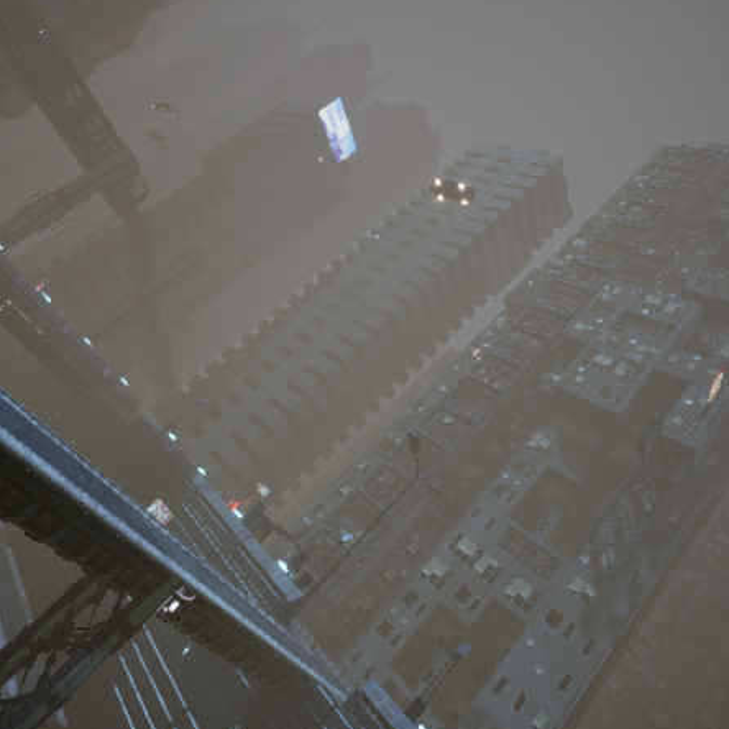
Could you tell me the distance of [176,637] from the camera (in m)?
32.3

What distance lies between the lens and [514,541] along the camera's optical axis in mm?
45569

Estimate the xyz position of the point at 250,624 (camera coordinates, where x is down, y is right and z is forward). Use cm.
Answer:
(1099, -492, 2289)

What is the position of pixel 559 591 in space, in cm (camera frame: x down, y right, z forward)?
(1685, 1445, 4127)

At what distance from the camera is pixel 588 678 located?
38767 millimetres

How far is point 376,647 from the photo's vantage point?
4232 cm

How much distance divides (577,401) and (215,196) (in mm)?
58138

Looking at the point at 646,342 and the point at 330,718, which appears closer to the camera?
the point at 330,718

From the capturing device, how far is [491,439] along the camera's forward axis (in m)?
51.4

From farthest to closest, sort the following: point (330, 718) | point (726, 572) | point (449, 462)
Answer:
1. point (726, 572)
2. point (449, 462)
3. point (330, 718)

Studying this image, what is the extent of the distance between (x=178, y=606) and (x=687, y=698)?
57.2 m

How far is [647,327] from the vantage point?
51.0 metres

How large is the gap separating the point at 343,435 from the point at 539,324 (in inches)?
1146

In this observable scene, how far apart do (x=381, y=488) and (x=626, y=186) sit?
175ft

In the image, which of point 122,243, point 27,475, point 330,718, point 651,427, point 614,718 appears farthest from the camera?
point 122,243

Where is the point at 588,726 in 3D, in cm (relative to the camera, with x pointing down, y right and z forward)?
(3583, 2215, 5591)

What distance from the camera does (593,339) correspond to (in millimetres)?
51314

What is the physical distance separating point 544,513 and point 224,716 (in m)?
29.8

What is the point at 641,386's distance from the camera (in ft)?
155

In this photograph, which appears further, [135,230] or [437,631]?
[135,230]

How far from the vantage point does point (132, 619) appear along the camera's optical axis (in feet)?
63.8

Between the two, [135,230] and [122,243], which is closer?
[135,230]

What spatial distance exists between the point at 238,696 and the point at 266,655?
6.40m
